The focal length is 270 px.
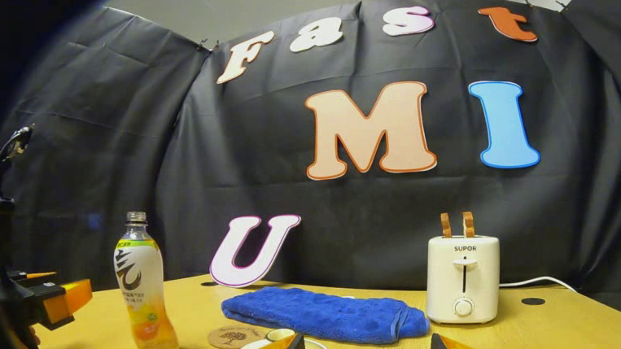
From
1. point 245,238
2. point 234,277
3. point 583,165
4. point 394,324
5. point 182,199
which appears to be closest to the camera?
point 394,324

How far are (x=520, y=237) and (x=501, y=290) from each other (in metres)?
0.17

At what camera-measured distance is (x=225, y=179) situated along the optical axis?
40.87 inches

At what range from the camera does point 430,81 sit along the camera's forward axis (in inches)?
27.18

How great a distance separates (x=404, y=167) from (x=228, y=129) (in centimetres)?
76.8

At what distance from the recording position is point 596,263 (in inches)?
12.64

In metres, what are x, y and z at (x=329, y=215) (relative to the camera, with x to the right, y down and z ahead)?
(0.056, 0.143, 0.782)

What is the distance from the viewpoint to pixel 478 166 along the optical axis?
0.58 m

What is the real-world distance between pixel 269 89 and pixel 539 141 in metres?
0.95

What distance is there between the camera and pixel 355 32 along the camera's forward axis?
88.3 centimetres

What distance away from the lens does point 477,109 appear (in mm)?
604

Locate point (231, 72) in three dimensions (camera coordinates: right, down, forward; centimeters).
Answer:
(-41.8, -58.7, 118.9)

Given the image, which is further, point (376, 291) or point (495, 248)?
point (376, 291)

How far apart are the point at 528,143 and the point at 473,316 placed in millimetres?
526

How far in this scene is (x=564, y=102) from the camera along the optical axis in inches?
18.20

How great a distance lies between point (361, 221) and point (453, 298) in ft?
1.35

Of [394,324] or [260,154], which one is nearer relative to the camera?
[394,324]

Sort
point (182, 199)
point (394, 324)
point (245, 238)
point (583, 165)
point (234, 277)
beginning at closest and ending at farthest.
point (394, 324) → point (583, 165) → point (234, 277) → point (245, 238) → point (182, 199)

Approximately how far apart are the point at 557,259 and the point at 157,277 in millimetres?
845

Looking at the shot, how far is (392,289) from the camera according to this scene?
2.137 feet

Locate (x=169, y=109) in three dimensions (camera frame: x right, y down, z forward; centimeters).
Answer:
(-71.5, -39.8, 114.1)

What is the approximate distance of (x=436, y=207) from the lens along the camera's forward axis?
24.51 inches

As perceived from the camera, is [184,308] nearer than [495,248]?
No
